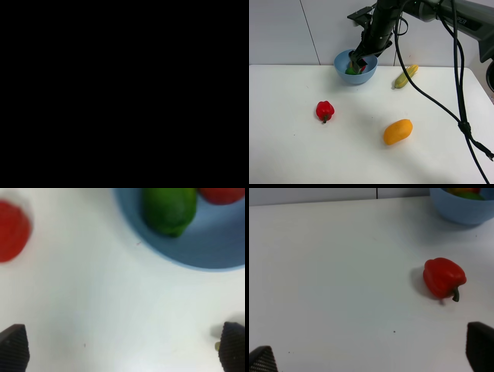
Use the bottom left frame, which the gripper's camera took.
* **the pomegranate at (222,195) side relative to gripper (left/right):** right
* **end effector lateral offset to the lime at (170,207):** 5.5 cm right
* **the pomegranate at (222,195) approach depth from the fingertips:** 19.2 cm
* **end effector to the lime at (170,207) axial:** 17.2 cm
